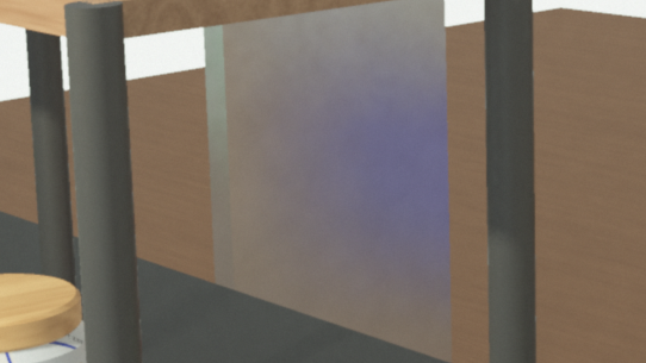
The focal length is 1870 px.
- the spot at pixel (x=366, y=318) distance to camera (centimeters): 237
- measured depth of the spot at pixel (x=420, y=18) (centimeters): 235
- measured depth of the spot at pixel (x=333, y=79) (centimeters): 227
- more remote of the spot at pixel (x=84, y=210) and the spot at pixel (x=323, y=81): spot at pixel (x=323, y=81)
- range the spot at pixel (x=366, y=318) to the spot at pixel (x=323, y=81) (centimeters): 32
